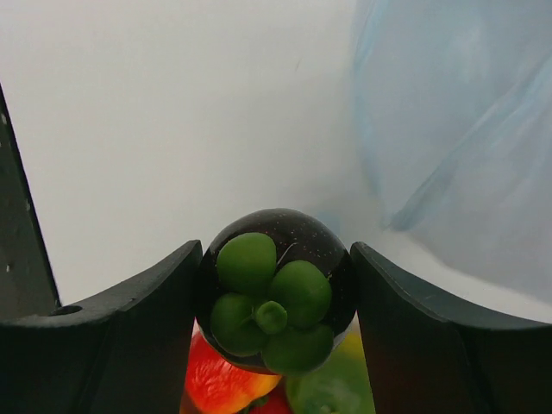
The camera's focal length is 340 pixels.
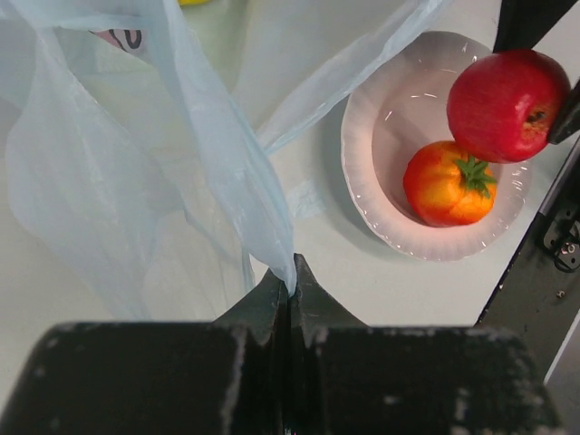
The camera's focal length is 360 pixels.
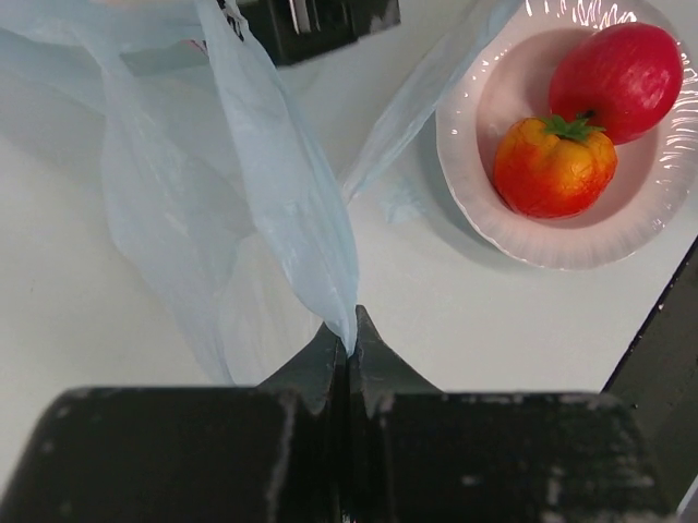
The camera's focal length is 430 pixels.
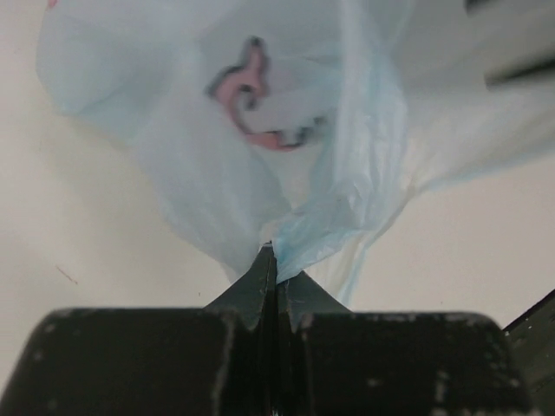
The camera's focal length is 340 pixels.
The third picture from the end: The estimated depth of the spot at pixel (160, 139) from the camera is 11 inches.
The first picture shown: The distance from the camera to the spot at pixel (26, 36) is 11 inches.
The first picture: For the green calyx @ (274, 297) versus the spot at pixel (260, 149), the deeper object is the spot at pixel (260, 149).
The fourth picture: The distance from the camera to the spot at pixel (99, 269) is 12 inches.
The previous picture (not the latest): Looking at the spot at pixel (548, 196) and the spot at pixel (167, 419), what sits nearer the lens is the spot at pixel (167, 419).
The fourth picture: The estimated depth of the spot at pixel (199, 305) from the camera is 12 inches.
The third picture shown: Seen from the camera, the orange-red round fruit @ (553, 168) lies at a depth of 10 inches.
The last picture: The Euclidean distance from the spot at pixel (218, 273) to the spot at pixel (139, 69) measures 7 inches.
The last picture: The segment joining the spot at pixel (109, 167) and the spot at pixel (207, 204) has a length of 4 inches.
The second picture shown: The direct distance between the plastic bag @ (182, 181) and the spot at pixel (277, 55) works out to 5 inches.
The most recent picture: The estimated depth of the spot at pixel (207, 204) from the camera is 11 inches.
